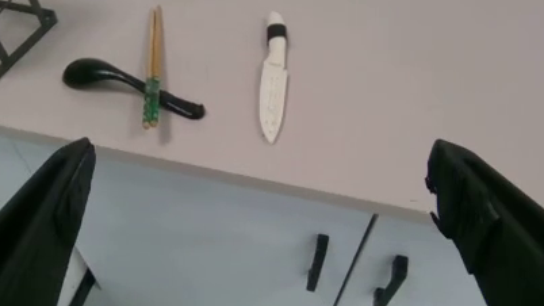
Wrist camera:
Estimate how far from the lens the surface at [535, 30] is. Use inches. Number only. Answer: 20.7
does the surface at [456, 107] sit further than 9.4 inches away from the lens Answer: Yes.
Give me the depth of the surface at [294, 238]. Use inches. Number only. Answer: 17.3
